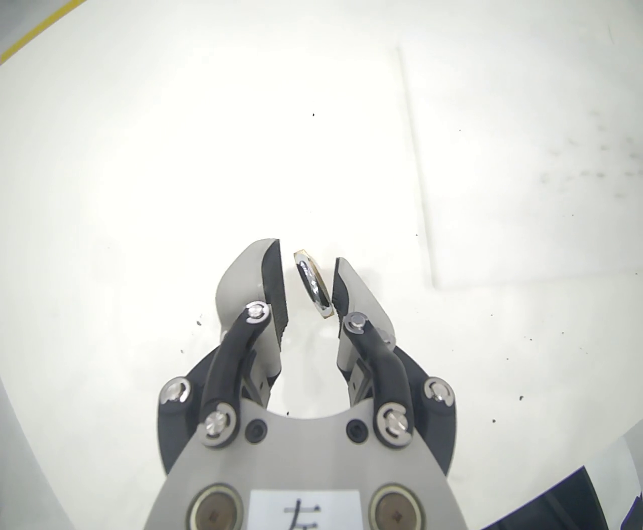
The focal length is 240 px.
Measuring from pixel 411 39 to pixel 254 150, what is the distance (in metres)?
0.153

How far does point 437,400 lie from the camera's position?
0.069 metres

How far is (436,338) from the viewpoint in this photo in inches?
6.82

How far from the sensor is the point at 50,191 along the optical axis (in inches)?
7.54

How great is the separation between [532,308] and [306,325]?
0.551 ft

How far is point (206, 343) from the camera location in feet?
0.595

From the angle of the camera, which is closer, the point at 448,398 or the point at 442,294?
the point at 448,398

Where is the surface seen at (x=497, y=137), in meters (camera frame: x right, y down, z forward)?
(0.140, -0.097, 0.173)

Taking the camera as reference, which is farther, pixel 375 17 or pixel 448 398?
pixel 375 17

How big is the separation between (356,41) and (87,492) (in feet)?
1.454

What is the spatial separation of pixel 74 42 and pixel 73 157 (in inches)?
4.82

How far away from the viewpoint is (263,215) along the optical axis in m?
0.182

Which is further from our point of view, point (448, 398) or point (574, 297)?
point (574, 297)

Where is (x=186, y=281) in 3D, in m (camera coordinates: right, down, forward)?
(-0.097, 0.013, 0.183)

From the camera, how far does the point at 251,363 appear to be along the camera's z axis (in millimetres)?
79

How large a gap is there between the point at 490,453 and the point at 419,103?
0.272 meters

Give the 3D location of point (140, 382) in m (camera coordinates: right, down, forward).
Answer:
(-0.135, 0.092, 0.183)

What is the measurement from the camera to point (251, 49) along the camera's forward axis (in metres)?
0.187

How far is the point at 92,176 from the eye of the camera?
19.0 cm

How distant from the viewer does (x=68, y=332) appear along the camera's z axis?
0.187 meters

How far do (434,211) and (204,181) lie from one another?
6.91 inches
